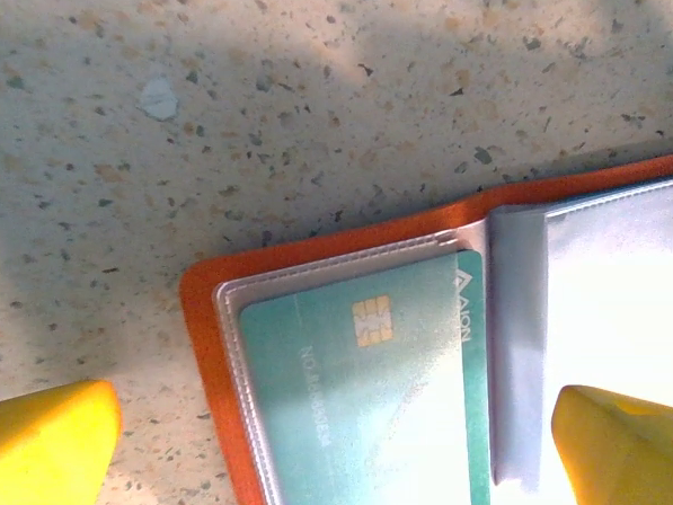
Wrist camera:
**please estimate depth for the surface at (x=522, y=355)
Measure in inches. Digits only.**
4

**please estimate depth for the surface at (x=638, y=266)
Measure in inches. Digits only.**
4

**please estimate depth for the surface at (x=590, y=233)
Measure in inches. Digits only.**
4

